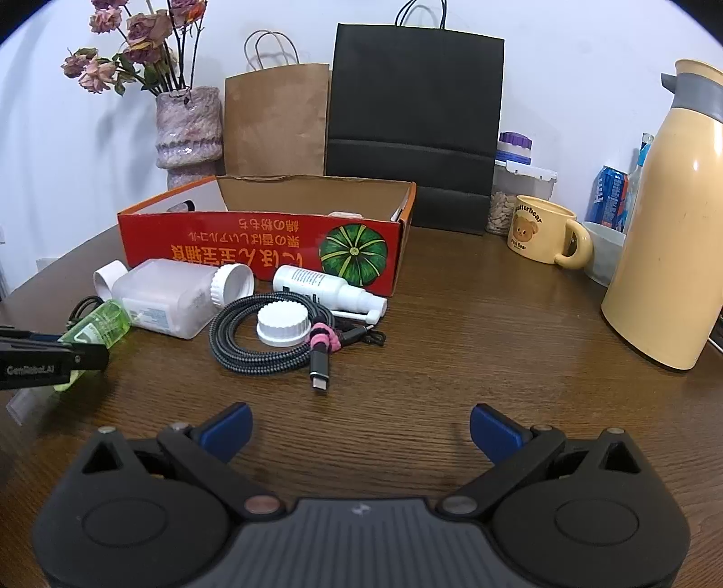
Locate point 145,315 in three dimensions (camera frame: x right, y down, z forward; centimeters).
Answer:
(-16.8, -0.9, 22.1)

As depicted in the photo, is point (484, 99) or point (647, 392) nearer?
point (647, 392)

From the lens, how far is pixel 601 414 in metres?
0.189

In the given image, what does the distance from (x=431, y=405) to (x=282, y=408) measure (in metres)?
0.089

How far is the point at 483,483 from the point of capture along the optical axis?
63mm

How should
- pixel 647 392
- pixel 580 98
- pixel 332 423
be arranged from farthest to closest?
pixel 580 98
pixel 647 392
pixel 332 423

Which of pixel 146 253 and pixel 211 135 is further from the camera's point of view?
pixel 211 135

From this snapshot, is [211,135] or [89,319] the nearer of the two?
[89,319]

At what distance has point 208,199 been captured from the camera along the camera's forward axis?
1.546 feet

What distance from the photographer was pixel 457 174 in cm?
45.3

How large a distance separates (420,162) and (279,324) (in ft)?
1.174

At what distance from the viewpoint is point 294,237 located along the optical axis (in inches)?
11.21

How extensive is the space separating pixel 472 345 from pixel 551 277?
216mm

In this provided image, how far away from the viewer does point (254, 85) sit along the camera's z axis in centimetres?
46.0

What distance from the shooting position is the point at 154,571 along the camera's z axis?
1.29 inches

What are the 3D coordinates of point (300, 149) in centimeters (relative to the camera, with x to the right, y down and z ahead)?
(-10.5, -29.5, 50.1)

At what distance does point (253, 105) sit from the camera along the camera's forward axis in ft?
1.566

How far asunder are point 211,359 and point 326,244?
5.38 inches

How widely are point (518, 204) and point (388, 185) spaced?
0.625ft

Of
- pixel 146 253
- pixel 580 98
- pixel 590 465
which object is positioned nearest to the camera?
pixel 590 465

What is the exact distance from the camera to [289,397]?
7.73 inches

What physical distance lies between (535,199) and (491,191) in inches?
2.84

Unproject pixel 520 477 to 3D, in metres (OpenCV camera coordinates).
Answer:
(0.035, 0.034, 0.064)
